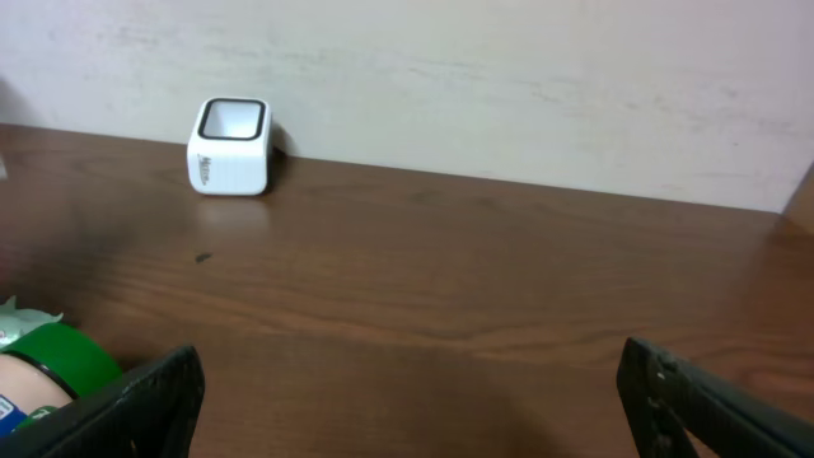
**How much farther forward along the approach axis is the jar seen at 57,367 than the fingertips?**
~8.4 cm

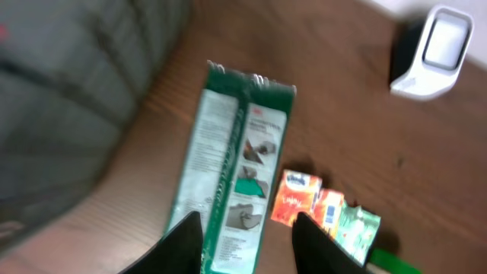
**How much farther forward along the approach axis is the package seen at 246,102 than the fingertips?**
~29.3 cm

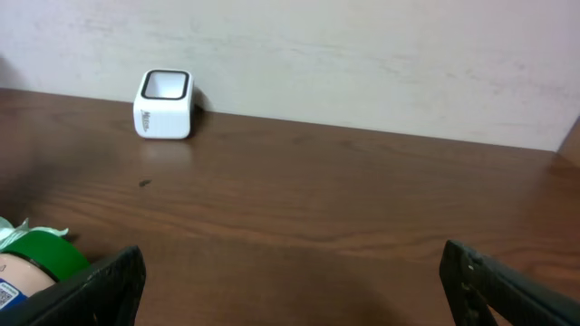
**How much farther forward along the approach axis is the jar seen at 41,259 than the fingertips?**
~8.6 cm

